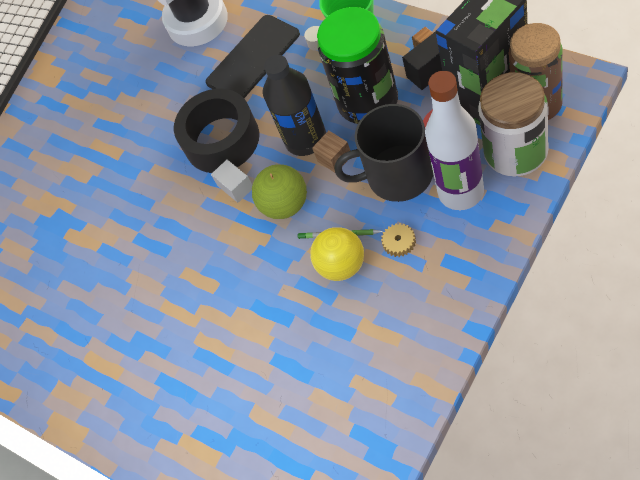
The distance of the mug at pixel (388, 143) from the jar at pixel (356, 62) is about 0.13 m.
In this image, the depth of point (562, 35) is roughly 2.35 m.
Between the box at pixel (479, 45) and point (201, 108), the distance is 0.42 m.
The direct distance between point (269, 41) and point (365, 140) works out to 0.28 m.
The Euclidean distance from point (562, 35) to point (412, 0) measures 0.40 m.
Of point (201, 108) and the box at pixel (479, 45), the more remote from the camera is point (201, 108).
The jar at pixel (356, 62) appears at a camera distance of 1.22 m.
